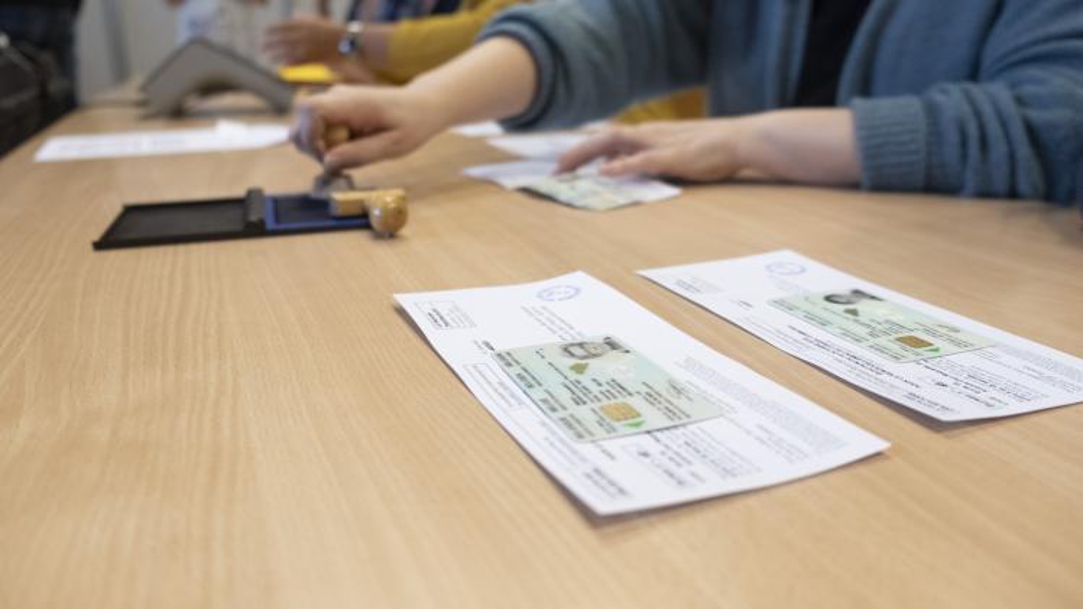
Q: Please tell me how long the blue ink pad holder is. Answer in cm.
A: 14.5 cm
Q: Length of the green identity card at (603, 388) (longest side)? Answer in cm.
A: 9.1 cm
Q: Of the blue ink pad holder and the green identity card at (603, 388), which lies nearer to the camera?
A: the green identity card
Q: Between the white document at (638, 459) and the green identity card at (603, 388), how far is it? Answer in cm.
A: 4.5 cm
